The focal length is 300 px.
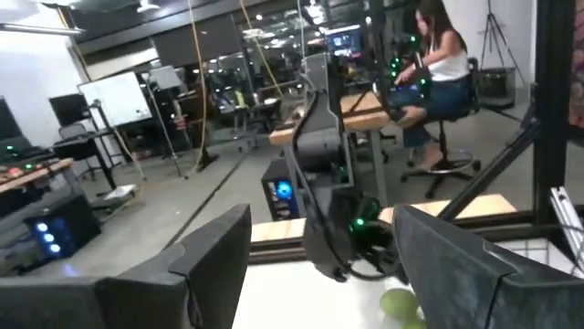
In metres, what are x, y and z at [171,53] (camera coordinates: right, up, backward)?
(-1.967, 1.806, -4.658)

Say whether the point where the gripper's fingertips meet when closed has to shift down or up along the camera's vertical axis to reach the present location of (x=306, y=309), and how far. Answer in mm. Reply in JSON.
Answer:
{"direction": "down", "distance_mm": 242}

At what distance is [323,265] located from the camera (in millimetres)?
363

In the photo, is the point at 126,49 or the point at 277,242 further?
the point at 126,49

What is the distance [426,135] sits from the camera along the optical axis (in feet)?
8.000

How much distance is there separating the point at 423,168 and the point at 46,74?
5450 millimetres

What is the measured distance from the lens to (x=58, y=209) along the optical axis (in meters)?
2.892

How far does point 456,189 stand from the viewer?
2403 mm

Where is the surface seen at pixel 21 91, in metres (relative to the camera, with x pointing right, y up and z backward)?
(-3.893, 1.074, -4.159)

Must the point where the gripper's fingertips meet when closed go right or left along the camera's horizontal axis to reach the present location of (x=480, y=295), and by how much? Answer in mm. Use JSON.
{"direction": "right", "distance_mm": 30}

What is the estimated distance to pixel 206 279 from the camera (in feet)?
0.220

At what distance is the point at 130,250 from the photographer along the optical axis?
2.774 metres

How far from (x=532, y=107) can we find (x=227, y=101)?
428.3 cm

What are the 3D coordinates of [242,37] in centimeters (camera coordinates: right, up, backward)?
(-80.2, 196.7, -447.6)

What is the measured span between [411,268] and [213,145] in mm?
5769

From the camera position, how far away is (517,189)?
2.136 metres

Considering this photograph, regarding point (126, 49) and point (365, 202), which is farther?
point (126, 49)

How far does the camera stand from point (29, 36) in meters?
4.266

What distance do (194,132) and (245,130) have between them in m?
0.881

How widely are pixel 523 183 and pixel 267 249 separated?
2.305 m

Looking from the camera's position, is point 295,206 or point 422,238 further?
point 295,206

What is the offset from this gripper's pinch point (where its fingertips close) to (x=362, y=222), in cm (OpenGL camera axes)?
(7.9, -5.3, -27.9)

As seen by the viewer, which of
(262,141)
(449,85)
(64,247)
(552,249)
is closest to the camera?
(552,249)

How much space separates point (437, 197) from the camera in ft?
7.765

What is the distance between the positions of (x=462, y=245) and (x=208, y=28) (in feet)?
16.799

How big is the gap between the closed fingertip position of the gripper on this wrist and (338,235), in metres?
0.242

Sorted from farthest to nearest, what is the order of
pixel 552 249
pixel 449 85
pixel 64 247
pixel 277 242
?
1. pixel 64 247
2. pixel 449 85
3. pixel 277 242
4. pixel 552 249
